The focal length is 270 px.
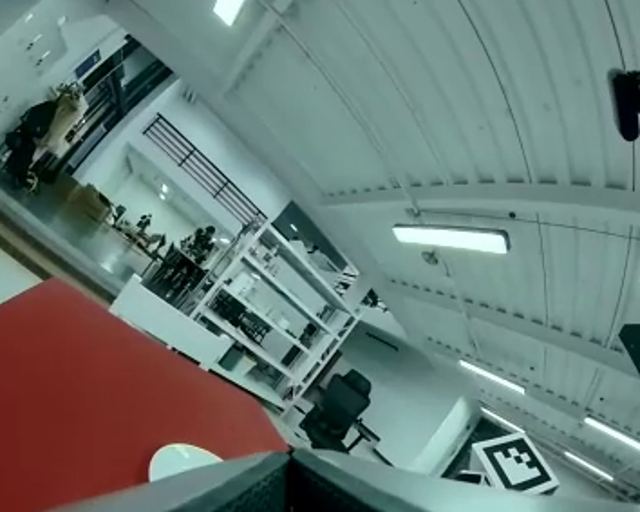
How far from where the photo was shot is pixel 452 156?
7.233ft

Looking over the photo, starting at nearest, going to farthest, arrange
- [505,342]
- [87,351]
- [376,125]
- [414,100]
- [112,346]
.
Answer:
[87,351] → [112,346] → [414,100] → [376,125] → [505,342]

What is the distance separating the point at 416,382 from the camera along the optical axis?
4.750 meters

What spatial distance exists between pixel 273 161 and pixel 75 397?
3.729 metres

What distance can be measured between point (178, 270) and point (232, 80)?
330.7 cm

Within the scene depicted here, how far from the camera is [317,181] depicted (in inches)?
153.43

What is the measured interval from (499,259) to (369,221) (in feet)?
5.647

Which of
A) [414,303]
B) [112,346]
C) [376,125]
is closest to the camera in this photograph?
[112,346]

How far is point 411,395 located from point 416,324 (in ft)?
4.419

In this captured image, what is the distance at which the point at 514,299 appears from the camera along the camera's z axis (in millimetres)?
2916

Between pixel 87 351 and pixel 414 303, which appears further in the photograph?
pixel 414 303

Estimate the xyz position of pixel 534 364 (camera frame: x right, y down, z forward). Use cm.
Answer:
(327.3, 143.4, 340.6)

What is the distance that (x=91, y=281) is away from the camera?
232.9cm

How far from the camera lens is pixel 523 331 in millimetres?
2954

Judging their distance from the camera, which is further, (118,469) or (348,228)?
(348,228)

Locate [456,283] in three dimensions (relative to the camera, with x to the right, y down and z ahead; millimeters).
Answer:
(1826, 307, 3531)

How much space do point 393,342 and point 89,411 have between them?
566.7cm

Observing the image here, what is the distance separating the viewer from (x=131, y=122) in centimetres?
494.9

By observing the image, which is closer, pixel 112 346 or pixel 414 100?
pixel 112 346

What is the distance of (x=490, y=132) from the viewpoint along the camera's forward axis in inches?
71.62

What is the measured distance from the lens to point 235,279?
116.04 inches

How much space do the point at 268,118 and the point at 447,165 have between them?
2169mm

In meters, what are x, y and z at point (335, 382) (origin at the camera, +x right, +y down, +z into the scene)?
(0.181, 1.285, 2.599)
